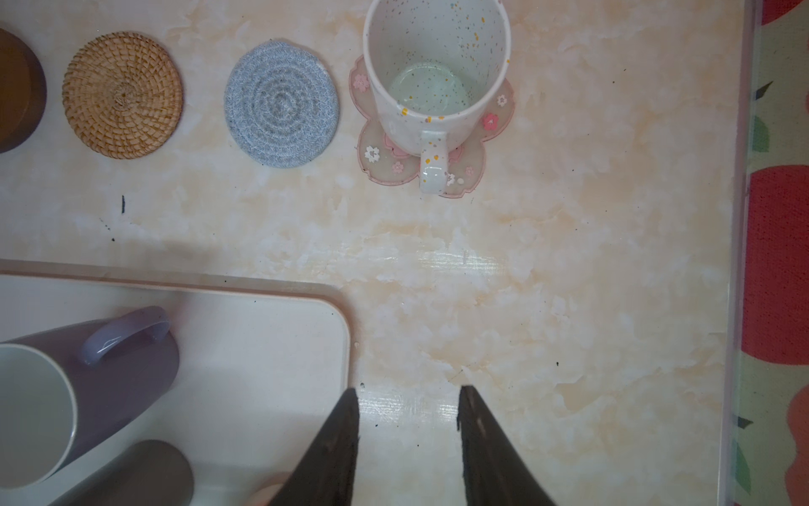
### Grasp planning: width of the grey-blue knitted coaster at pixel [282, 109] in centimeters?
~10.7 cm

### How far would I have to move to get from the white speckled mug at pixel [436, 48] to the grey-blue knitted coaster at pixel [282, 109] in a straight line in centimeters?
~14.7 cm

